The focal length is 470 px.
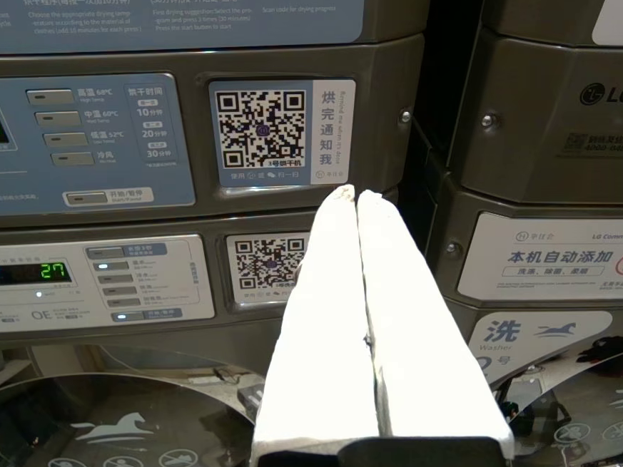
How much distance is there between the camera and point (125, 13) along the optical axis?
27.4 cm

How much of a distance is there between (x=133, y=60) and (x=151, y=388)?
0.40 meters

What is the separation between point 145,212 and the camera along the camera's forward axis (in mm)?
364

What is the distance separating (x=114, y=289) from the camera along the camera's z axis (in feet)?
1.35

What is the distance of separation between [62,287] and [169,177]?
15.6cm

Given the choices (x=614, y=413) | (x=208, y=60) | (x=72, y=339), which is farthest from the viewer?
(x=614, y=413)

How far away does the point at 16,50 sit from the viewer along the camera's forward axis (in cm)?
28.0

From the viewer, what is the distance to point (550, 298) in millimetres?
475

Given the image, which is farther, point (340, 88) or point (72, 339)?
point (72, 339)

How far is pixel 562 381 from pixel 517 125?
41.0 cm

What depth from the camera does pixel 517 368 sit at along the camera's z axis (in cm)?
55.2

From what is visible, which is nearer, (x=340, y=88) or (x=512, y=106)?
(x=340, y=88)

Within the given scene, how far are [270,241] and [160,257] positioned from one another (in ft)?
0.30

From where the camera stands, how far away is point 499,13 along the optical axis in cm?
32.6

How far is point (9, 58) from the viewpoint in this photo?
0.928ft

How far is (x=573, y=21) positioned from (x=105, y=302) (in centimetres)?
42.5

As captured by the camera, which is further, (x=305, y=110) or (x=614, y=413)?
(x=614, y=413)

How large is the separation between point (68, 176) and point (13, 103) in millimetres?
58

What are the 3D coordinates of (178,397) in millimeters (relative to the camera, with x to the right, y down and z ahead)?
(-162, 199, 568)

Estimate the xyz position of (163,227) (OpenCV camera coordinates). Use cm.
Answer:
(-11.8, -0.5, 37.6)

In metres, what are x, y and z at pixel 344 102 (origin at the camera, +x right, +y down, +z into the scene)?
(0.023, -0.092, 0.331)

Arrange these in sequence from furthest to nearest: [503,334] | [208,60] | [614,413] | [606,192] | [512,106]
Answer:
[614,413] > [503,334] > [606,192] > [512,106] > [208,60]

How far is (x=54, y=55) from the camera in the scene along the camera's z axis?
285mm
